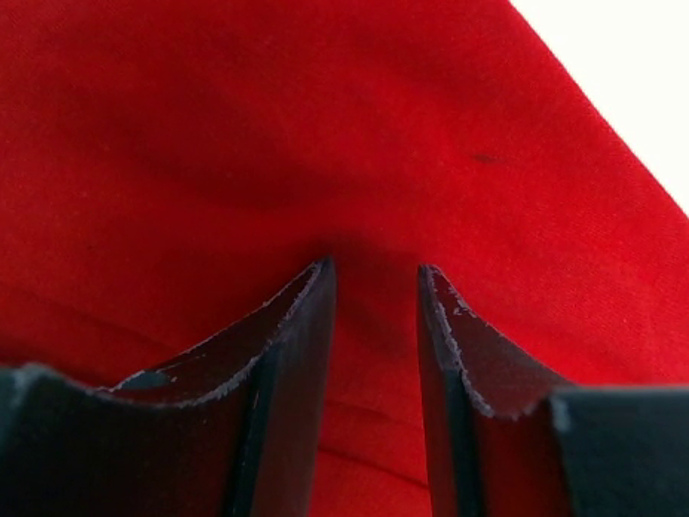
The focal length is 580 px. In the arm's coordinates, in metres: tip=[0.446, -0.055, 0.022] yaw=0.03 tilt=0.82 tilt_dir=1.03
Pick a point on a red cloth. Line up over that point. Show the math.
Red cloth: at (217, 67)
Spot straight below the gripper: (345, 257)
Error right in the image ≈ -0.029 m
Error up in the image ≈ 0.052 m
Image right, in the arm's axes = (cos(yaw), sin(yaw)) = (cos(0.03), sin(0.03)) = (1.000, 0.030)
Image up, in the arm's axes = (-sin(yaw), cos(yaw)) = (-0.030, 1.000)
Move = error right × image right + error up × image up = -0.029 × (1.000, 0.030) + 0.052 × (-0.030, 1.000) = (-0.031, 0.051) m
Target = tip + move = (0.446, -0.055) + (-0.031, 0.051) = (0.415, -0.004) m
Distance to move = √((-0.031)² + 0.051²) = 0.060 m
Lined up before moving (within 0.02 m)? 0.060 ≥ 0.02, so no
